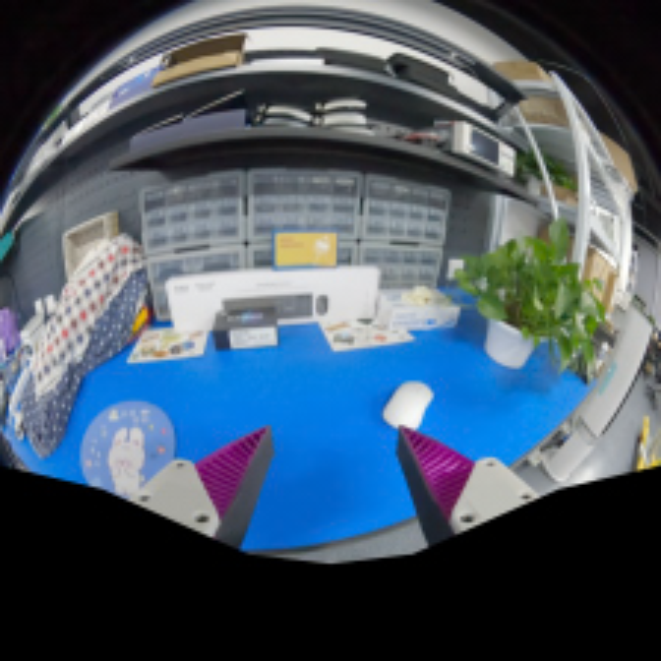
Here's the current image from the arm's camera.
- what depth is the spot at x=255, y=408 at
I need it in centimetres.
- approx. 40 centimeters
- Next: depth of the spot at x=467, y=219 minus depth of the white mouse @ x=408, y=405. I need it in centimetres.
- approx. 48 centimeters
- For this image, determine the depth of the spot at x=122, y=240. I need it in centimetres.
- approx. 49 centimeters
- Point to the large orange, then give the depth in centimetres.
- This image doesn't seem to have a large orange in it.
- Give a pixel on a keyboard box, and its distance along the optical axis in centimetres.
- x=272, y=296, 60 centimeters
